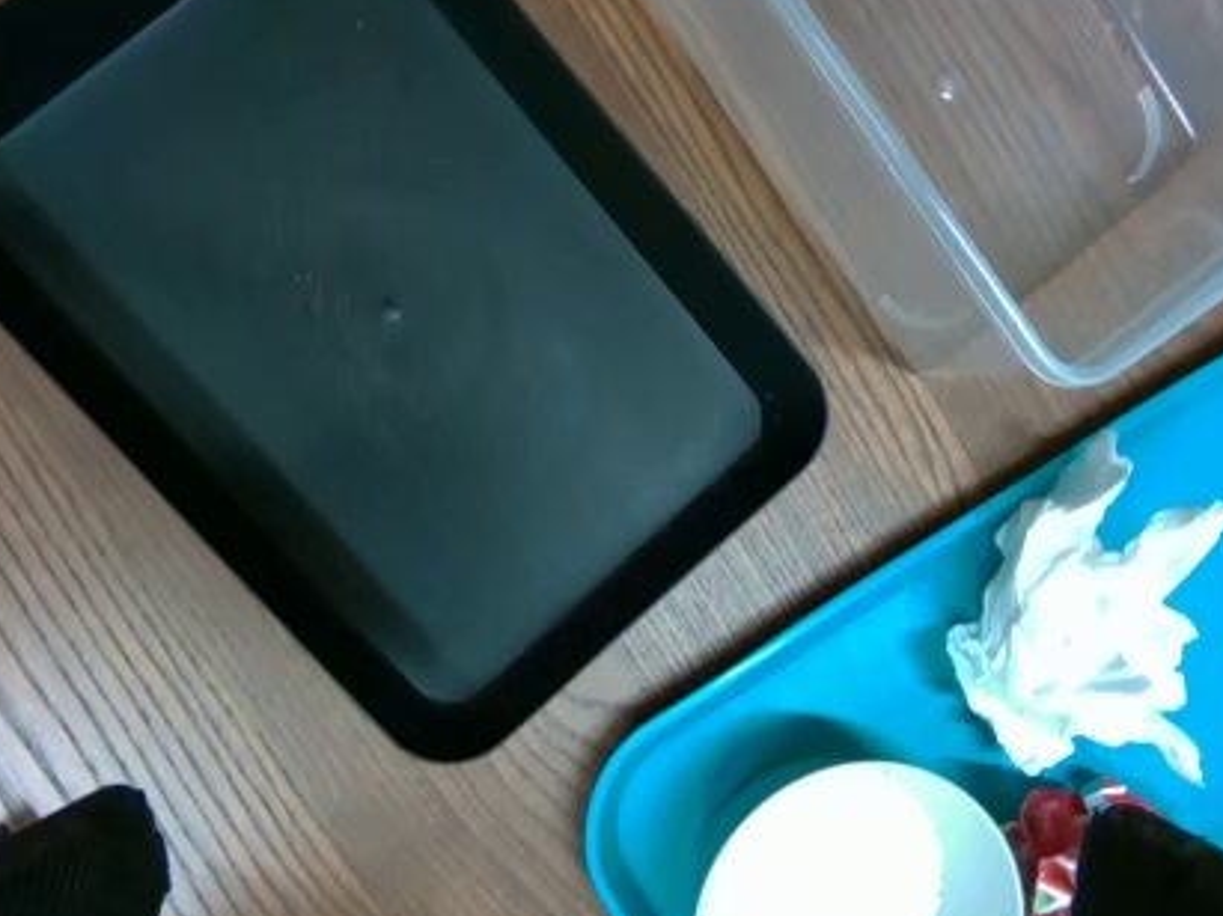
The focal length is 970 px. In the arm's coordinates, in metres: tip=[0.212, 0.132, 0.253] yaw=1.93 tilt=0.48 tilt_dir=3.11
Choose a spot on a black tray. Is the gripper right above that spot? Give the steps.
Black tray: pixel (325, 239)
Where the gripper would land: (483, 579)
Error right in the picture ≈ -0.057 m
Error up in the picture ≈ 0.120 m
Picture right, in the arm's axes = (cos(yaw), sin(yaw)) = (cos(1.93), sin(1.93)) = (-0.352, 0.936)
Picture up, in the arm's axes = (-sin(yaw), cos(yaw)) = (-0.936, -0.352)
Move = error right · picture right + error up · picture up = -0.057 · (-0.352, 0.936) + 0.120 · (-0.936, -0.352) = (-0.092, -0.096) m
Target = tip + move = (0.212, 0.132) + (-0.092, -0.096) = (0.120, 0.036) m
Length of the move = √((-0.092)² + (-0.096)²) = 0.133 m
Lined up (within 0.02 m)? 0.133 ≥ 0.02, so no
